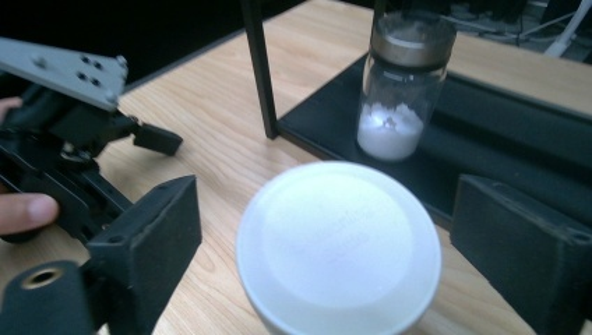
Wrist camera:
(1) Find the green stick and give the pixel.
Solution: I'd need a view that shows the green stick, and this one doesn't.
(2) Camera distance of the spot at pixel [317, 200], in cm? Reply in plain English.
Solution: 9.1 centimeters from the camera.
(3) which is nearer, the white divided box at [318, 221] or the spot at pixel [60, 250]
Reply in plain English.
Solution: This photo doesn't show any white divided box.
(4) How far do you reckon the spot at pixel [352, 186] is from the round white-lidded container at [338, 242], in cm? Reply in plain English.
Solution: They're about 2.0 centimeters apart.
